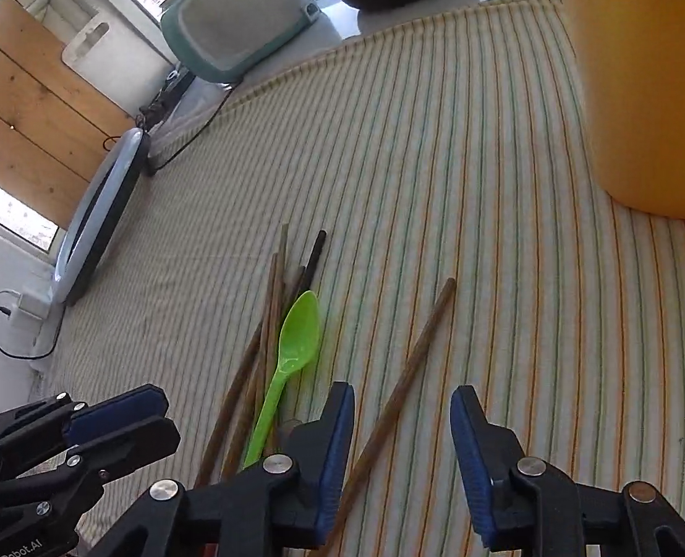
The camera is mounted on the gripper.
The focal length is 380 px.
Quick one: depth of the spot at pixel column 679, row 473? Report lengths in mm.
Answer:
84 mm
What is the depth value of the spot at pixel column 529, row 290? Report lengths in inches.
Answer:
5.8 in
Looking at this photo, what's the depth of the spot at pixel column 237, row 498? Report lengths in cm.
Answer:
6.5 cm
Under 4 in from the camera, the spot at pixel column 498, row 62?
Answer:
no
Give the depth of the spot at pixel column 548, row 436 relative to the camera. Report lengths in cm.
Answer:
12.0 cm
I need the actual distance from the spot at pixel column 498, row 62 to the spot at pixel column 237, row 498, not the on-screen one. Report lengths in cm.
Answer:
27.3 cm
